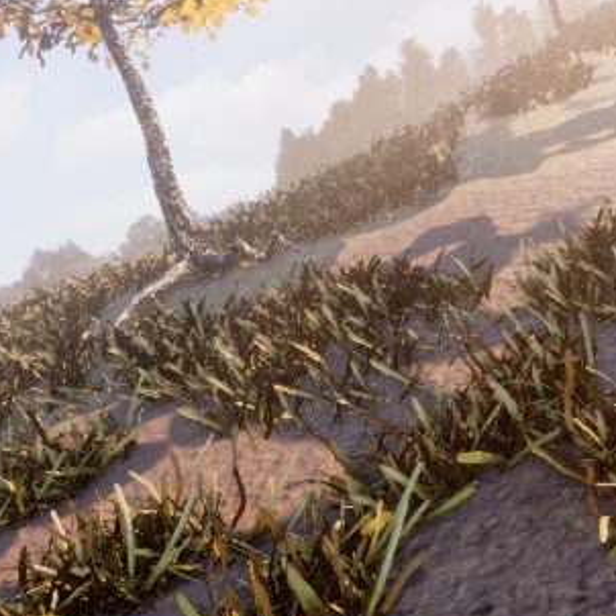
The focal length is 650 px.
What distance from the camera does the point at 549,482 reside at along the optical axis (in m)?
5.69

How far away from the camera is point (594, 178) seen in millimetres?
15735

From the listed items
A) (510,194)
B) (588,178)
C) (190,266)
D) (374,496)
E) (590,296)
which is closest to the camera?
(374,496)

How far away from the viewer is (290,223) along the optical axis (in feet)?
74.0

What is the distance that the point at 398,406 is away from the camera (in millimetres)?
8486

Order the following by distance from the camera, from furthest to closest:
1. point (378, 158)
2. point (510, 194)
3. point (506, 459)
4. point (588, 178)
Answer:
point (378, 158), point (510, 194), point (588, 178), point (506, 459)

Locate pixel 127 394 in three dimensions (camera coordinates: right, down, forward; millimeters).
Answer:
(-3337, 1700, 13543)

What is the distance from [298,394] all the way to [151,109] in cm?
1447

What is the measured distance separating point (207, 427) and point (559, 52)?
28545 millimetres

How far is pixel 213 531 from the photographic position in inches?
279

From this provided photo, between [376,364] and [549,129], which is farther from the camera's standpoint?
[549,129]

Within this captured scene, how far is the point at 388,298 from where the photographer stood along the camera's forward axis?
41.0 ft

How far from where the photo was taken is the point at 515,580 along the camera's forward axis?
15.7 feet

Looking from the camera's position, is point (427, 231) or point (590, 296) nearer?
point (590, 296)

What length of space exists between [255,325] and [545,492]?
322 inches

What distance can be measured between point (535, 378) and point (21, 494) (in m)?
7.22

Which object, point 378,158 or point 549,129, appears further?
point 378,158

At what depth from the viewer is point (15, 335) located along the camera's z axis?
64.8 feet

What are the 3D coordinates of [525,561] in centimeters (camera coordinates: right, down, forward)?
(173, 202, 491)

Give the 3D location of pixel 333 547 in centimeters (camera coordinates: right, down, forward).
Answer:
(22, 178, 486)

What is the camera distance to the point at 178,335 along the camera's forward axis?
1514cm

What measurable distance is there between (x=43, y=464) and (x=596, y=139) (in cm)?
1733

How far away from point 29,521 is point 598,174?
14334 mm
